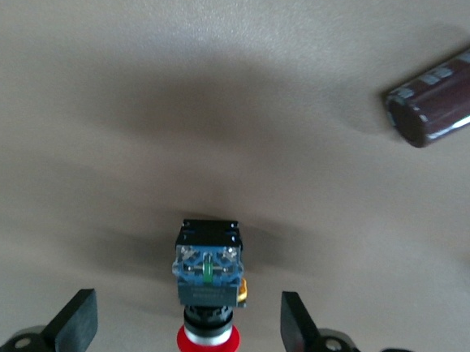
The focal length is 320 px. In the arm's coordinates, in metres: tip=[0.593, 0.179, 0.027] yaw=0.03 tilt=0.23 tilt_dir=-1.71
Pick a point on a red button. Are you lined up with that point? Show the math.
Red button: at (209, 299)
Spot straight below the gripper: (192, 291)
Error right in the picture: about 0.009 m
Error up in the picture: about -0.005 m
Picture right, in the arm's axes = (cos(yaw), sin(yaw)) = (cos(0.03), sin(0.03)) = (1.000, 0.030)
Picture up, in the arm's axes = (-sin(yaw), cos(yaw)) = (-0.030, 1.000)
Move = error right * picture right + error up * picture up = 0.009 * (1.000, 0.030) + (-0.005) * (-0.030, 1.000) = (0.009, -0.005) m
Goal = tip + move = (0.593, 0.179) + (0.009, -0.005) = (0.602, 0.174) m
Length of the move = sqrt(0.009^2 + (-0.005)^2) = 0.010 m
Lined up (within 0.02 m)? 0.010 < 0.02, so yes
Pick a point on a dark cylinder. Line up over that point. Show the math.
Dark cylinder: at (429, 105)
Spot straight below the gripper: (192, 291)
Error right in the picture: about 0.104 m
Error up in the picture: about 0.097 m
Picture right, in the arm's axes = (cos(yaw), sin(yaw)) = (cos(0.03), sin(0.03)) = (1.000, 0.030)
Picture up, in the arm's axes = (-sin(yaw), cos(yaw)) = (-0.030, 1.000)
Move = error right * picture right + error up * picture up = 0.104 * (1.000, 0.030) + 0.097 * (-0.030, 1.000) = (0.101, 0.100) m
Goal = tip + move = (0.593, 0.179) + (0.101, 0.100) = (0.694, 0.279) m
Length of the move = sqrt(0.101^2 + 0.100^2) = 0.142 m
Lined up to begin with (within 0.02 m)? 0.142 >= 0.02, so no
